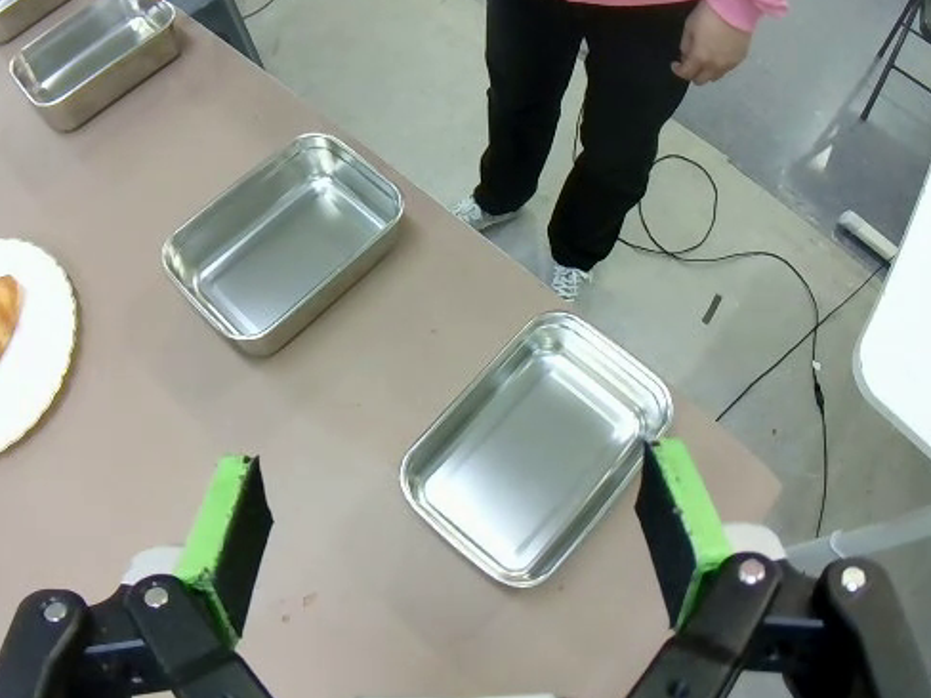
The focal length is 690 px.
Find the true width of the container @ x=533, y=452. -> The estimated width of the container @ x=533, y=452 is 18.0 cm.
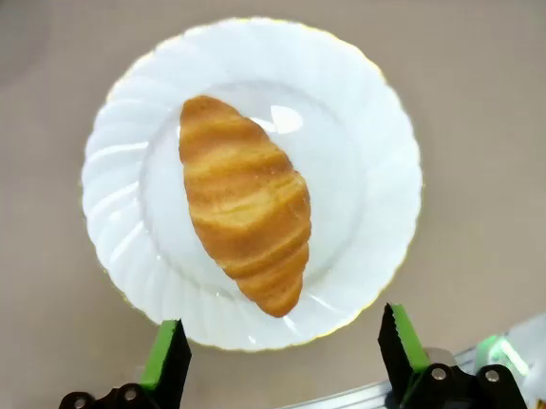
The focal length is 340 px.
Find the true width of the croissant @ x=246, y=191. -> The estimated width of the croissant @ x=246, y=191 is 6.7 cm.
